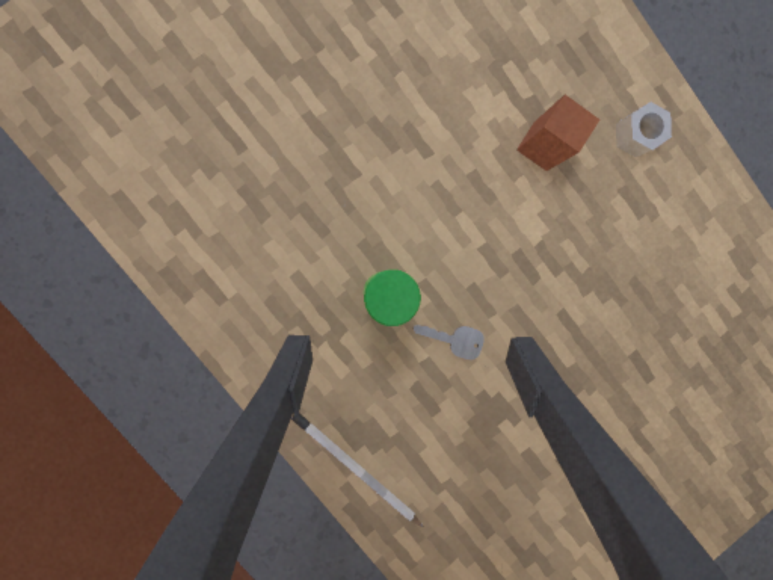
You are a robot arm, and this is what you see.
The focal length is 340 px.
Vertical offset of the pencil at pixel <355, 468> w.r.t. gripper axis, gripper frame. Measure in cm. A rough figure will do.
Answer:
Around 17cm down, I think.
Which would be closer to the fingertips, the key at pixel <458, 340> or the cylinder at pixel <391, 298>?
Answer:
My pick is the cylinder.
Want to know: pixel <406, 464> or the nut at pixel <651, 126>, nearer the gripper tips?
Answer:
Pixel <406, 464> — that one's closer.
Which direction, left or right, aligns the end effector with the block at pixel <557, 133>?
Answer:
Right for the block at pixel <557, 133>.
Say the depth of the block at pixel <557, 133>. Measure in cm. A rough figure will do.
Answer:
Depth: 23cm.
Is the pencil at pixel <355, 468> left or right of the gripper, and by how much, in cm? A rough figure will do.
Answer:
3cm to the left, approximately.
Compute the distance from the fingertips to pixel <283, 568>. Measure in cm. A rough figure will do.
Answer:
I estimate 26cm.
